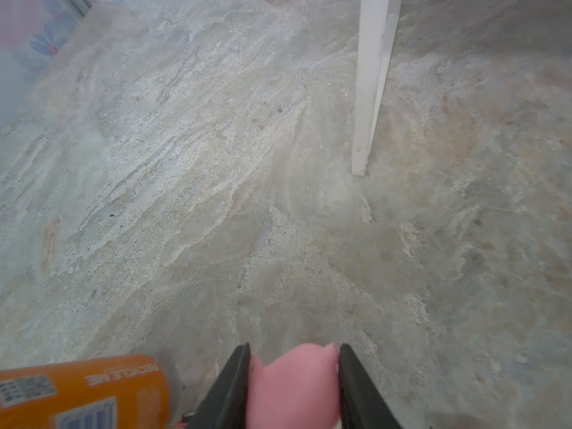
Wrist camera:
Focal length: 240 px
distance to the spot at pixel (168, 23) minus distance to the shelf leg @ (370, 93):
238 mm.
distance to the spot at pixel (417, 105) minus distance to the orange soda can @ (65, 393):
114 mm.
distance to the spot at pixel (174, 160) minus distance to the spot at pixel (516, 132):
69 mm.
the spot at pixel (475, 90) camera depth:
218 mm.
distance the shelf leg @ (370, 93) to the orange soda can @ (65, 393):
209 mm.
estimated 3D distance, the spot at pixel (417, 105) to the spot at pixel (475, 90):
52 mm.
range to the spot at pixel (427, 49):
249 mm.
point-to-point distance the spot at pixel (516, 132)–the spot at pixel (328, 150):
154 mm.
